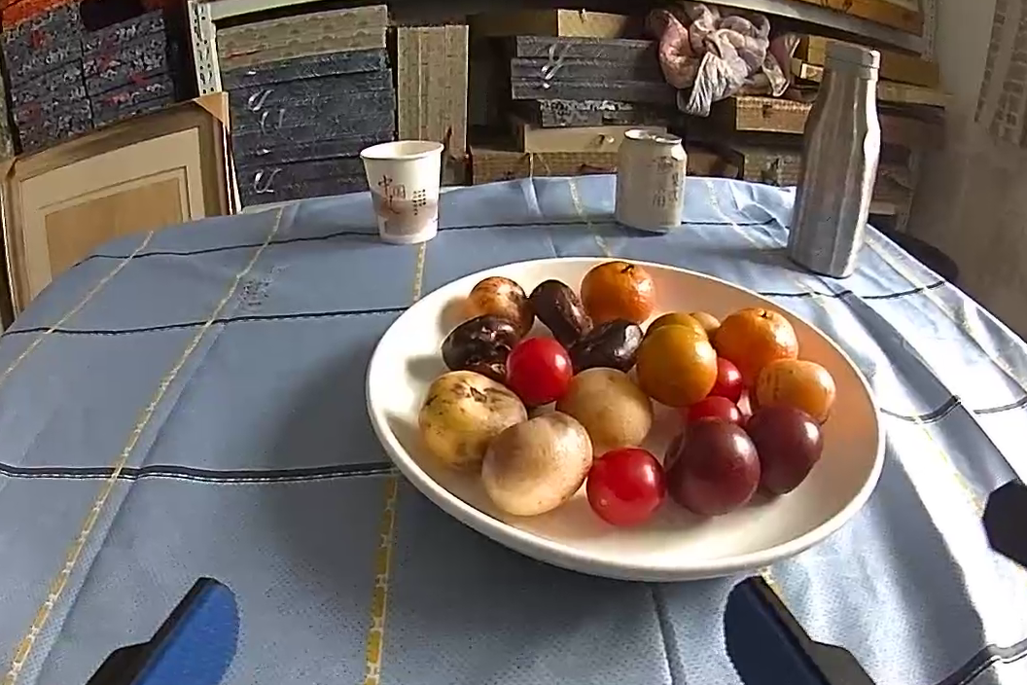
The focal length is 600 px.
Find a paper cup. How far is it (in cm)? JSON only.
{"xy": [404, 169], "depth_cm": 47.0}
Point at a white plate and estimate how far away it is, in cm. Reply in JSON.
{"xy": [404, 368], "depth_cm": 30.2}
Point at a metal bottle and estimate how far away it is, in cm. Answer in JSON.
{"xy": [841, 143], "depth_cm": 39.7}
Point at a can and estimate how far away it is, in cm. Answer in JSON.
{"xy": [653, 161], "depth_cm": 48.1}
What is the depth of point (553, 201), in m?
0.585
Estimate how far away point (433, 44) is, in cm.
115.2
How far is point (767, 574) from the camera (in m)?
0.222
